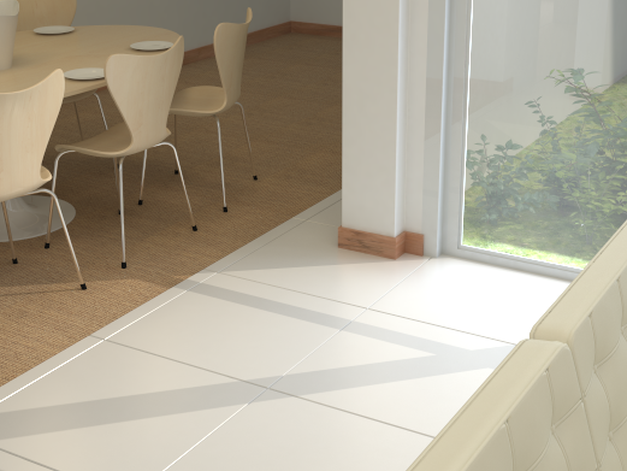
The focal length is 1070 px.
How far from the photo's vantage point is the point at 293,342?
3835 millimetres

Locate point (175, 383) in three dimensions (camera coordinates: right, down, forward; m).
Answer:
(-0.46, 0.49, 3.57)

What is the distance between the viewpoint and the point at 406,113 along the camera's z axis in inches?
173

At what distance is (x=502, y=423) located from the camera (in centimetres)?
158

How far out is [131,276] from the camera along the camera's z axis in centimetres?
441

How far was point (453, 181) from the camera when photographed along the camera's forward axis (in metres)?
4.45

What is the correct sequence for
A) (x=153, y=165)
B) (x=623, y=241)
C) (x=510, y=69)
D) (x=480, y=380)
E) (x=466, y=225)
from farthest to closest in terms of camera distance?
(x=153, y=165) → (x=466, y=225) → (x=510, y=69) → (x=480, y=380) → (x=623, y=241)

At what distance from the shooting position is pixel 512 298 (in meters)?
4.17

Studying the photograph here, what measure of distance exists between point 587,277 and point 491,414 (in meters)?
0.58

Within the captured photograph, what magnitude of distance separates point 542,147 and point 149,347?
1.71 m

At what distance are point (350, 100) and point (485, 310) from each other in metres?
1.04

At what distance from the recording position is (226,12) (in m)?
8.51

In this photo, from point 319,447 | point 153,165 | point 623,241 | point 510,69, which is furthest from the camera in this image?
point 153,165

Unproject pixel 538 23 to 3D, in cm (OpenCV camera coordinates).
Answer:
(87, -81, 406)

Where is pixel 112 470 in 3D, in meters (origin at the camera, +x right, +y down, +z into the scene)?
(-0.58, 0.67, 3.10)

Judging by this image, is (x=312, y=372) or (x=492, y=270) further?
(x=492, y=270)

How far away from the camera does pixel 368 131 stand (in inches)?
174

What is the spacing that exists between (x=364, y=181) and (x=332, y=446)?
5.12ft

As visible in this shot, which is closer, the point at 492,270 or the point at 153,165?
the point at 492,270

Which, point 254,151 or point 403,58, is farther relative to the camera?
point 254,151

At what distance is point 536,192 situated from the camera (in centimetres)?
429

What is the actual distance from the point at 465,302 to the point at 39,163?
1.71 metres

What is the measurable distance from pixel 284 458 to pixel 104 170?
2.95 m
